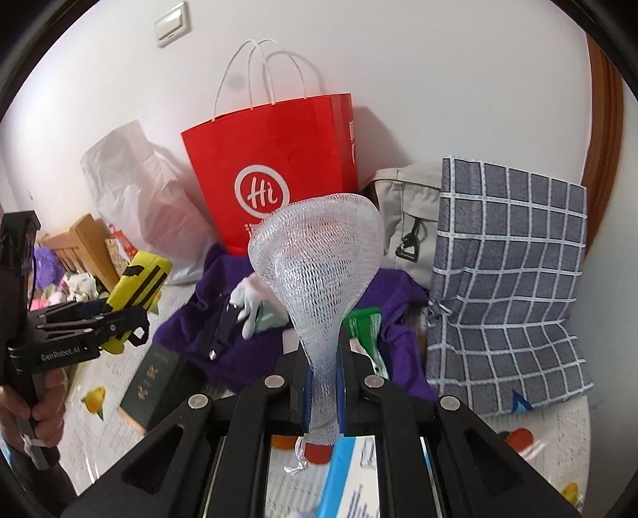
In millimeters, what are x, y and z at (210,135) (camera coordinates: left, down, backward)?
(154, -184, -271)

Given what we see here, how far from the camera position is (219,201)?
349 mm

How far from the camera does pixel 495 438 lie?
44mm

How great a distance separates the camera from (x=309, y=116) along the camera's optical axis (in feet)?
0.786

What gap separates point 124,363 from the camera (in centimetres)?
30.8

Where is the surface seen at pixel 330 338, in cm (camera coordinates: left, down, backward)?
(-0.3, 2.8, -9.8)

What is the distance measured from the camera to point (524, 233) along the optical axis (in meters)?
0.221

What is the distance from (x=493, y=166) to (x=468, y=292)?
0.152m

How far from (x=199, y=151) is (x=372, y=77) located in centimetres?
27.7

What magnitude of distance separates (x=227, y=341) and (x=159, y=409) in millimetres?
143

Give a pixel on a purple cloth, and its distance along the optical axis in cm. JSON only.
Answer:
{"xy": [399, 295], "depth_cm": 31.4}

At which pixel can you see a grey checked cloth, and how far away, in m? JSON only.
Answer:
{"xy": [507, 279], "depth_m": 0.246}

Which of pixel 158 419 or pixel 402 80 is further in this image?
pixel 402 80

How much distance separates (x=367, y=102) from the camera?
0.310 meters

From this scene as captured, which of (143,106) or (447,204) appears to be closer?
(447,204)

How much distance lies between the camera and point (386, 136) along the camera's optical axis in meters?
0.342

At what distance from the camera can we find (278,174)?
295mm

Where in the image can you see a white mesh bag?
(319, 255)

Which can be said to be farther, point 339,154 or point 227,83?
point 227,83

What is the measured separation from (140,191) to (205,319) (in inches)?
9.02
